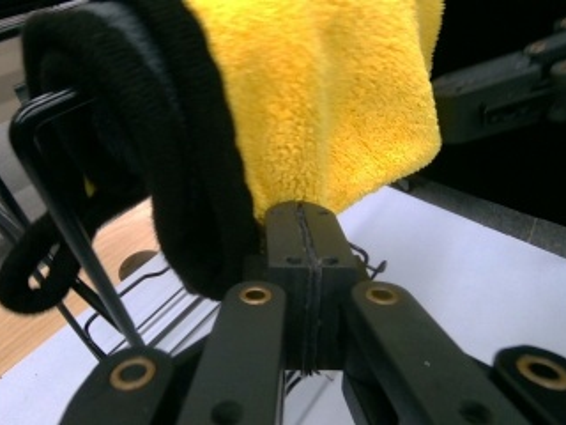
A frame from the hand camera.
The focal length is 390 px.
[request] Of the two, the point at (117,85) and the point at (526,91), which one is farther back?
[reply] The point at (526,91).
[request] the depth at the point at (372,115)? I need it in centimeters.
[reply] ~13.3 cm.
[request] I need the depth offset of the point at (473,342) relative to the point at (448,89), please. I need it in centimeters.
[reply] ~16.3 cm.
